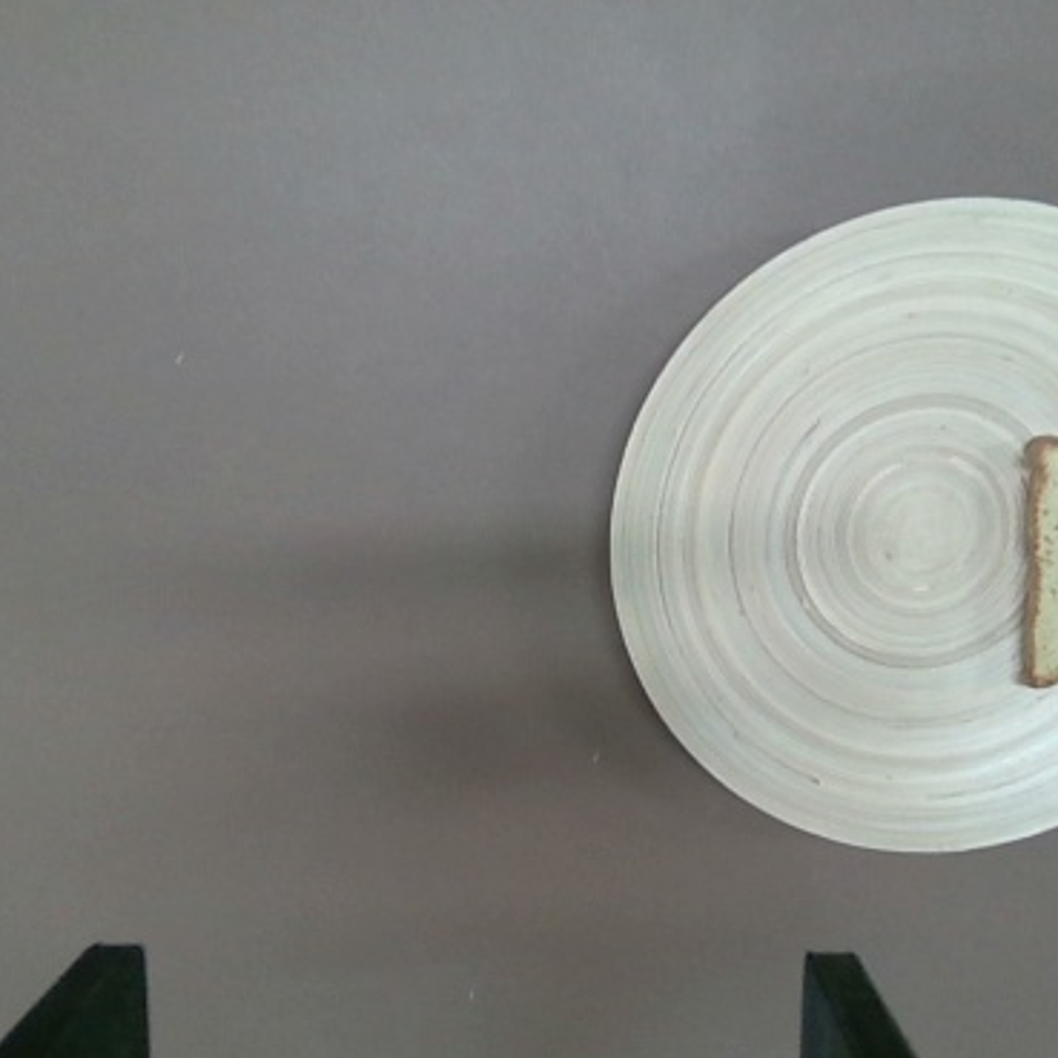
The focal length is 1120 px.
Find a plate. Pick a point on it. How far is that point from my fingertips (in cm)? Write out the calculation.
Where the fingertips would meet: pixel (481, 971), depth ≈ 16.4 cm
Plate: pixel (861, 540), depth ≈ 52.7 cm
Ahead = object depth - fingertip depth = 52.7 - 16.4 = 36.3 cm
Right of the fingertips ≈ 15.8 cm
Down from the fingertips ≈ -6.7 cm
Total distance = √(ahead² + right² + down²) = √(36.3² + 15.8² + (-6.7)²) = 40.2 cm
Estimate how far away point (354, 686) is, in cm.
55.3
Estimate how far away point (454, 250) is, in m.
0.51
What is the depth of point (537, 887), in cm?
57.4
